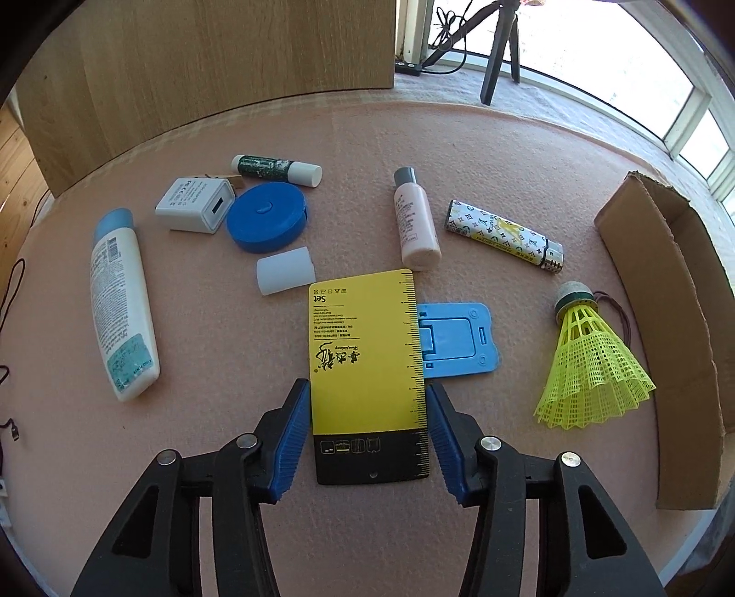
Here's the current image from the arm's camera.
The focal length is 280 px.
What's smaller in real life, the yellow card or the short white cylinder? The short white cylinder
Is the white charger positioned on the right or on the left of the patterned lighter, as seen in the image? Left
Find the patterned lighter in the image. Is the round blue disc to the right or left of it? Left
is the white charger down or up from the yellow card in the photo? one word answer Up
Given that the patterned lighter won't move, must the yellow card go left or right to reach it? Right
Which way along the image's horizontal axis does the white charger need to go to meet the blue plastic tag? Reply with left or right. Right
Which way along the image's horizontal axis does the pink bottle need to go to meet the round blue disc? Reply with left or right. Left
